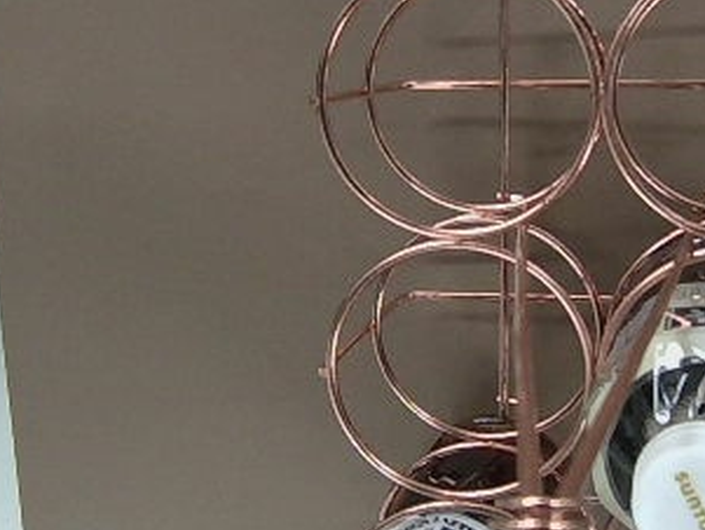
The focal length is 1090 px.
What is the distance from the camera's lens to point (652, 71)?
0.441 meters

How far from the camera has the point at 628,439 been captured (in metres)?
0.277

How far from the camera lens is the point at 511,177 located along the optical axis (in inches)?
18.08

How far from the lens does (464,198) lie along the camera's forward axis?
0.464 metres

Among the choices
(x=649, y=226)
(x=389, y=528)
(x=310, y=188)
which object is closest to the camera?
(x=389, y=528)

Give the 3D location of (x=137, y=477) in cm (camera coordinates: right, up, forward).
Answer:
(-9.9, -9.8, 51.2)

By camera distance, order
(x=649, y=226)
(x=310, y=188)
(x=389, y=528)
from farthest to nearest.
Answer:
1. (x=310, y=188)
2. (x=649, y=226)
3. (x=389, y=528)

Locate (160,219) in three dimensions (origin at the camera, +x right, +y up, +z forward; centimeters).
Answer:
(-8.4, 2.0, 49.4)

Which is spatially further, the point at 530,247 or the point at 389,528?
the point at 530,247

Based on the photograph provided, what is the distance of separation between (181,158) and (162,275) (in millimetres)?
53

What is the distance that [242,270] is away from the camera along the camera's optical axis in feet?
1.604

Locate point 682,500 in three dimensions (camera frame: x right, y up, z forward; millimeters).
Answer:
(79, -56, 253)

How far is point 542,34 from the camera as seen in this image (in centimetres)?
44.8

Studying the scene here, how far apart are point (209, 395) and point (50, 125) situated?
0.139m

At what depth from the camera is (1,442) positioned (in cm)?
62.6

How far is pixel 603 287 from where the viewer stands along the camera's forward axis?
0.457 metres

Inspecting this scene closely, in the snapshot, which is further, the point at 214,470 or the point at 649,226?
the point at 214,470

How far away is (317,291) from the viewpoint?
0.483 m

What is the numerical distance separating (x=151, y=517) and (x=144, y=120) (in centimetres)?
18.1

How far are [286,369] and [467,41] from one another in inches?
6.45

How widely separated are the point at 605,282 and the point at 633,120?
0.069m

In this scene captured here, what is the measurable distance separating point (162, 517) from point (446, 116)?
22.6 cm

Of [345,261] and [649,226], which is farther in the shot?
[345,261]
